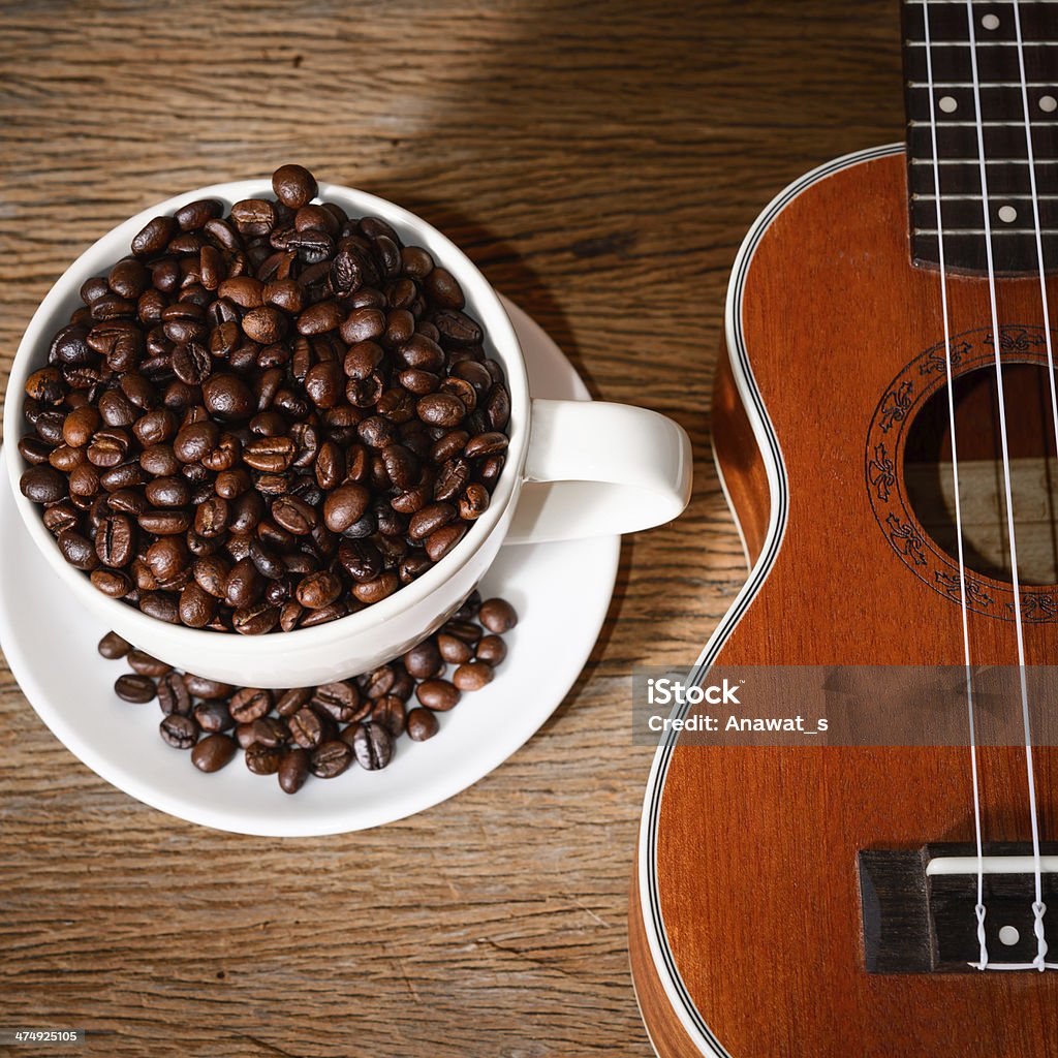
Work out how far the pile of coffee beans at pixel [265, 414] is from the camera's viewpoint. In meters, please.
roughly 0.327 m
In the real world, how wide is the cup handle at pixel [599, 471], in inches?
roughly 1.5 in
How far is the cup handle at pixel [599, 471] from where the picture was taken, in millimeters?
roughly 341 mm
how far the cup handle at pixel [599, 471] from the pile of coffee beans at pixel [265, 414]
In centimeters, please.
roughly 7.1 cm
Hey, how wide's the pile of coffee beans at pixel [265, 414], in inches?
roughly 3.9 in
